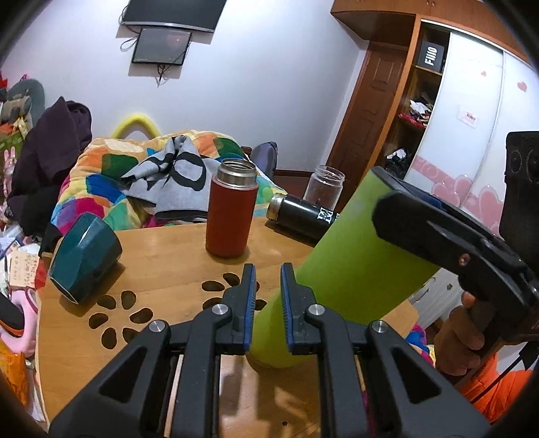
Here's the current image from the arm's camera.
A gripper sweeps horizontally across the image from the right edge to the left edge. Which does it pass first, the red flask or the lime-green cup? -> The lime-green cup.
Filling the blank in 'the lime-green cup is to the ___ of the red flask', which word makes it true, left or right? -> Right.
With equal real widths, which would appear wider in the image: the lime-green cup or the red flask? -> The lime-green cup.
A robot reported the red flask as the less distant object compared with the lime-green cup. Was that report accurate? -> No.
